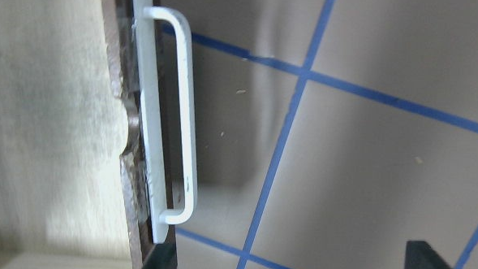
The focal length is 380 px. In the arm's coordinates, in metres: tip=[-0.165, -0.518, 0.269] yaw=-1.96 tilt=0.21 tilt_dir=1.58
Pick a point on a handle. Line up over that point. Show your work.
Handle: pixel (144, 12)
Where the gripper would land: (325, 124)
Gap right in the image ≈ -0.117 m
Gap up in the image ≈ 0.106 m
Image right, in the arm's axes = (cos(yaw), sin(yaw)) = (cos(-1.96), sin(-1.96)) = (-0.379, -0.925)
Image up, in the arm's axes = (-sin(yaw), cos(yaw)) = (0.925, -0.379)
Move = gap right × image right + gap up × image up = -0.117 × (-0.379, -0.925) + 0.106 × (0.925, -0.379) = (0.142, 0.068) m
Goal = tip + move = (-0.165, -0.518) + (0.142, 0.068) = (-0.023, -0.450) m
Length of the move = √(0.142² + 0.068²) = 0.157 m
Lined up to begin with (within 0.02 m)? 0.157 ≥ 0.02, so no
